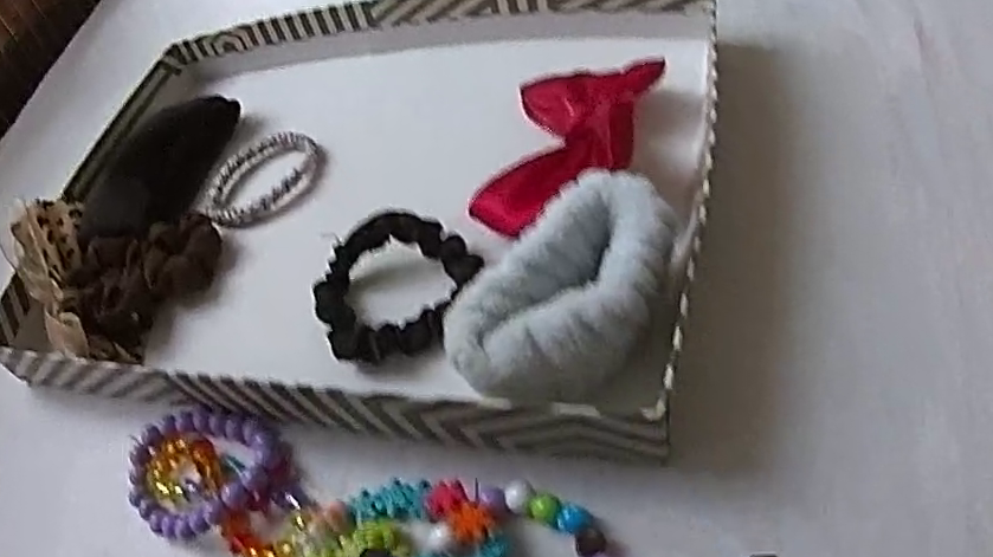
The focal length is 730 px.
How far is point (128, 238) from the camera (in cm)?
29.4
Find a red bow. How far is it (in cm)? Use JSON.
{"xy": [533, 185], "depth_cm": 26.4}
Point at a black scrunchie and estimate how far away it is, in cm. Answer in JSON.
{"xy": [394, 339], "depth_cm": 24.9}
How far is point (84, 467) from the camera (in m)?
0.263
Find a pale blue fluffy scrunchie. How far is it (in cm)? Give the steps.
Position in the image: (559, 313)
Endpoints: (479, 392), (665, 203)
Apparent span = √((665 - 479)² + (392 - 203)²) = 265 px
Real span ≈ 7.8 cm
Depth = focal length × real span / apparent span = 730 × 7.8 / 265 = 21.5 cm
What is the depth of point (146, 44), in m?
0.440
